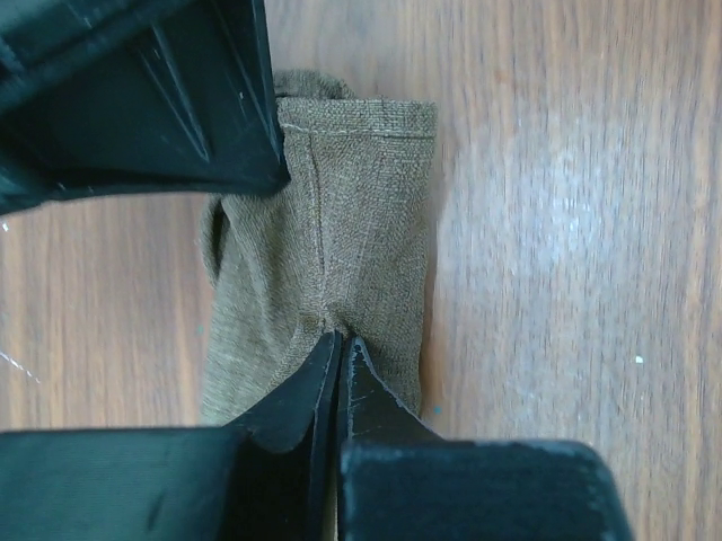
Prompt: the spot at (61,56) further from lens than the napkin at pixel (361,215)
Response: Nope.

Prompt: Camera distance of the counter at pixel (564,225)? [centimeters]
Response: Roughly 15.2 centimeters.

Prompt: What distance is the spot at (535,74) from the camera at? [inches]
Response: Roughly 6.0 inches.

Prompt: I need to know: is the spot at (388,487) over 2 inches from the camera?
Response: Nope.

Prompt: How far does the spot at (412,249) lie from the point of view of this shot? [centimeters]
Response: Roughly 14.9 centimeters.

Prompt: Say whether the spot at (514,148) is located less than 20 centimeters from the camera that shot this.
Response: Yep.

